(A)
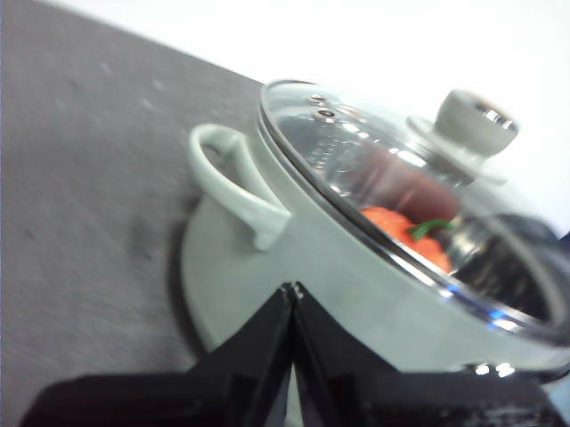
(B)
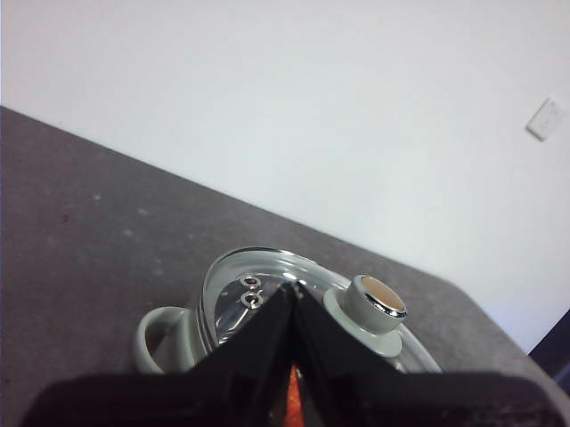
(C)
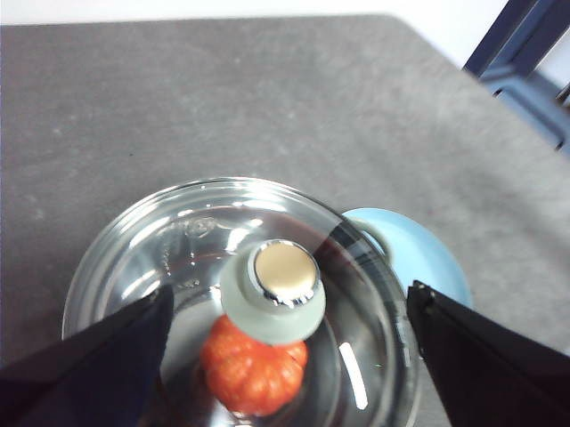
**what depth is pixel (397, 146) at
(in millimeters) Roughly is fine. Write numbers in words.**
six hundred ninety-four millimetres

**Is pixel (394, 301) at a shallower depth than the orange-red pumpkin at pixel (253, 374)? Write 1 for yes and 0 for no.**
0

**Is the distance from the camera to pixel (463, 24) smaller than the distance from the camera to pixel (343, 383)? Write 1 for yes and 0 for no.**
0

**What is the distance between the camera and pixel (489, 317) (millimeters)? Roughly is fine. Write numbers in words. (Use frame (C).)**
five hundred twenty-four millimetres

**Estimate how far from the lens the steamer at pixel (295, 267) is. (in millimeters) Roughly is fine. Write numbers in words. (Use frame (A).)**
one hundred eighty-five millimetres

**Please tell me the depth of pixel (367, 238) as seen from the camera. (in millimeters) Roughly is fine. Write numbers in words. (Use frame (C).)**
three hundred forty-nine millimetres

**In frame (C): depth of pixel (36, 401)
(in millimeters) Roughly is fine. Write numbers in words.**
seventy-two millimetres

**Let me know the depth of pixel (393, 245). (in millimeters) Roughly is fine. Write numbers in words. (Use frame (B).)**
one thousand sixty-nine millimetres

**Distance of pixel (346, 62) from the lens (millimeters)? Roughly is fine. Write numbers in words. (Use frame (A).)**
eight hundred twelve millimetres

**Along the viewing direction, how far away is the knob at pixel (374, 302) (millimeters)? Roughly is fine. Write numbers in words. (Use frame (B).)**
two hundred eighty-eight millimetres

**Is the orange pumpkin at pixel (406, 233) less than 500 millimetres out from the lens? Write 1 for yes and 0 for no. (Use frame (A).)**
1

